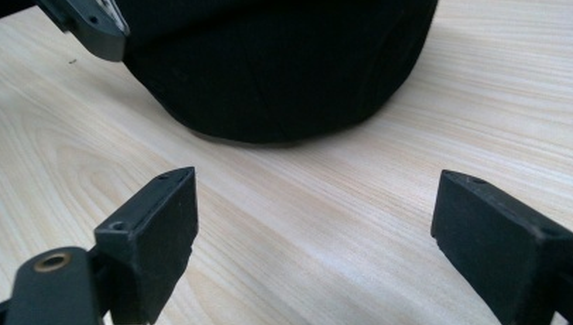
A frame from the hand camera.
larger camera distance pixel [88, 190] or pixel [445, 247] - pixel [88, 190]
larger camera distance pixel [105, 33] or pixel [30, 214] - pixel [30, 214]
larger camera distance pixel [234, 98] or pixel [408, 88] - pixel [408, 88]
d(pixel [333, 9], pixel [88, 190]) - 174 mm
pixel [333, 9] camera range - 119 mm
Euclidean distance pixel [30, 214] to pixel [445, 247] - 219 mm
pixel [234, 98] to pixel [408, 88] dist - 126 mm
